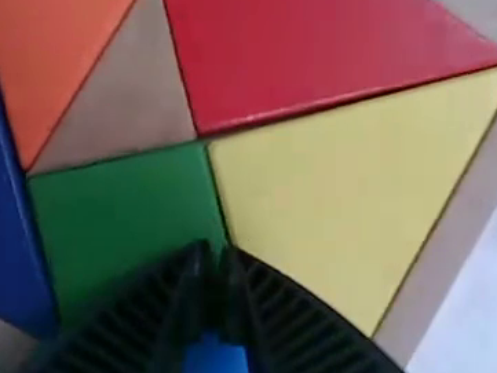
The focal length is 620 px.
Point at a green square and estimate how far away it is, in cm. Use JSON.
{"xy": [119, 218], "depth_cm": 12.5}
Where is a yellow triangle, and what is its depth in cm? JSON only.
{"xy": [358, 189], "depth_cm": 13.1}
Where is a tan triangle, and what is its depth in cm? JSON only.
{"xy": [119, 92], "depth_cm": 12.6}
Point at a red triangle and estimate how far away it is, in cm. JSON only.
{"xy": [277, 4], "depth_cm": 12.9}
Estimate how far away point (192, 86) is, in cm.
12.7
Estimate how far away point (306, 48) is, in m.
0.129
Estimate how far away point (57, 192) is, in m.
0.124
